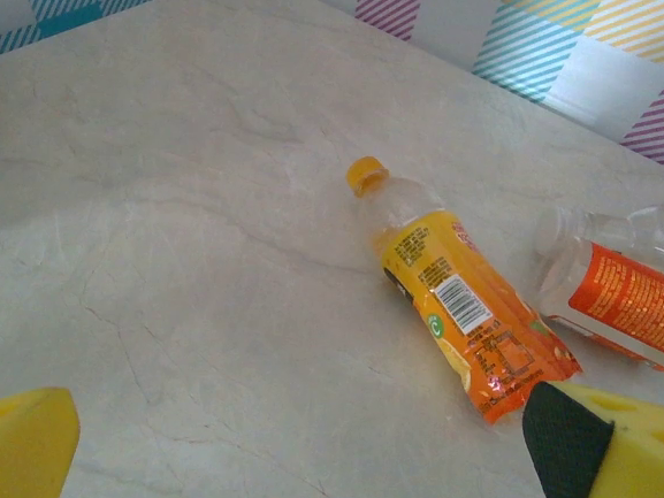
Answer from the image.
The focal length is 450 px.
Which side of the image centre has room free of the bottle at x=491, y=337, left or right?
Left.
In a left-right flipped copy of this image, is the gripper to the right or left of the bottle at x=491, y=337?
Right.
